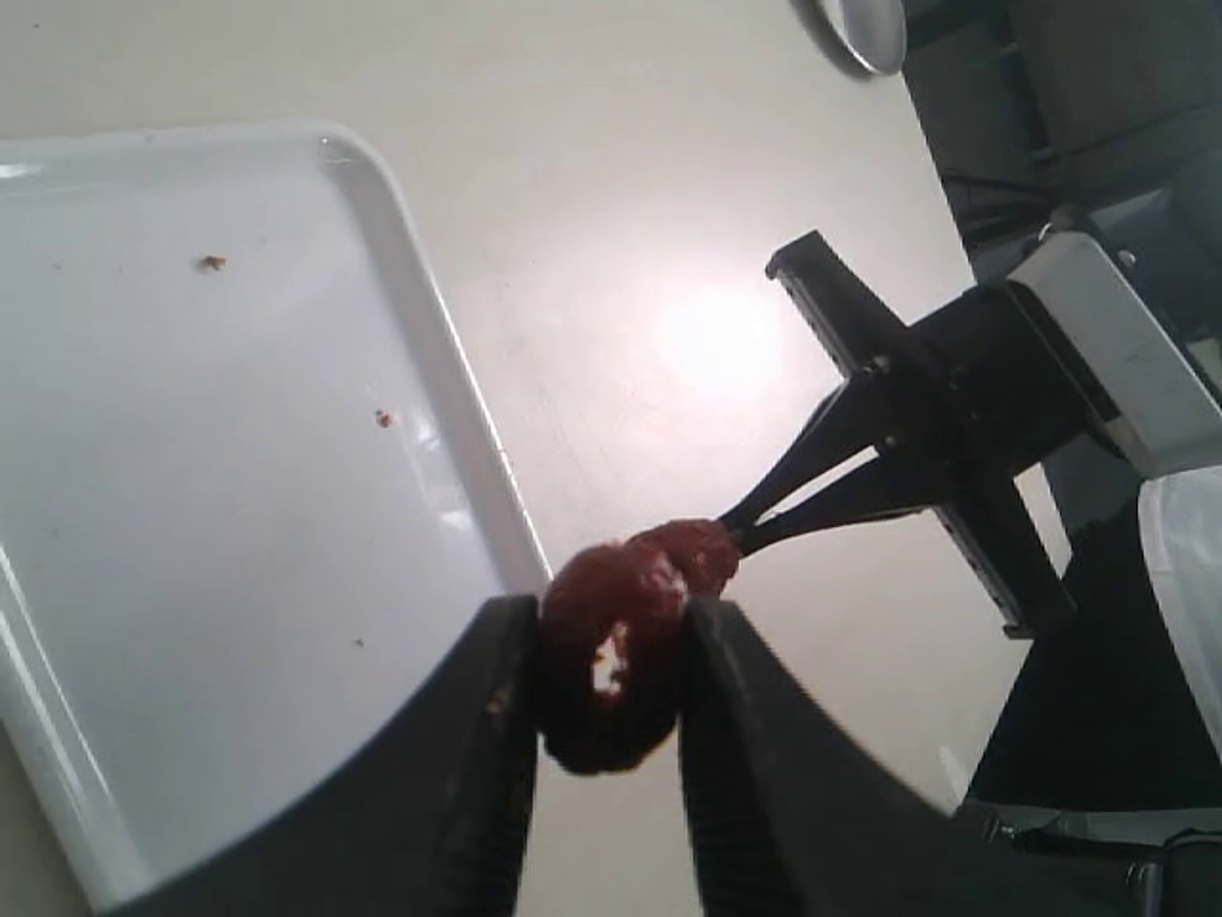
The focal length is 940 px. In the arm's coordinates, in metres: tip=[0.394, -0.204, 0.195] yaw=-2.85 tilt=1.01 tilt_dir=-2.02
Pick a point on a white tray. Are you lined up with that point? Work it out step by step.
White tray: pixel (243, 564)
Going straight down, the gripper lands at: (37, 696)
Offset right in the image ≈ 0.052 m
Offset up in the image ≈ 0.042 m
Image right, in the arm's axes = (cos(yaw), sin(yaw)) = (cos(-2.85), sin(-2.85)) = (-0.958, -0.287)
Image up, in the arm's axes = (-sin(yaw), cos(yaw)) = (0.287, -0.958)
Move = offset right × image right + offset up × image up = 0.052 × (-0.958, -0.287) + 0.042 × (0.287, -0.958) = (-0.038, -0.055) m
Target = tip + move = (0.394, -0.204) + (-0.038, -0.055) = (0.356, -0.259) m
Length of the move = √((-0.038)² + (-0.055)²) = 0.067 m
Lined up (within 0.02 m)? 0.067 ≥ 0.02, so no
